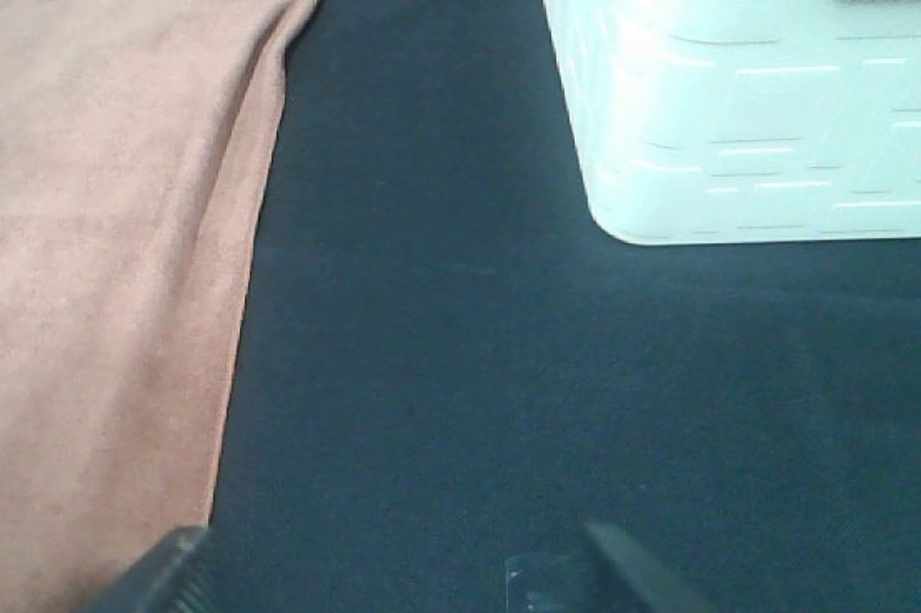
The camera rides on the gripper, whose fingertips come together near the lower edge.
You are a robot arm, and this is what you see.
the white container seen at (x=746, y=120) offset from fingertips:
Right by 16.3 cm, up by 4.3 cm and forward by 28.1 cm
